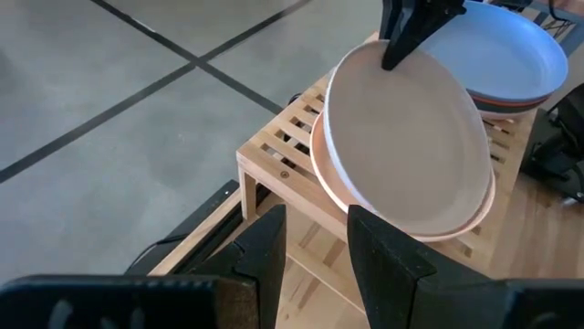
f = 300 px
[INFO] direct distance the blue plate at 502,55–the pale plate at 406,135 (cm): 24
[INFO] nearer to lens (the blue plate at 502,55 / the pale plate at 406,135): pale plate
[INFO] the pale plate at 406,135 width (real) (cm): 18
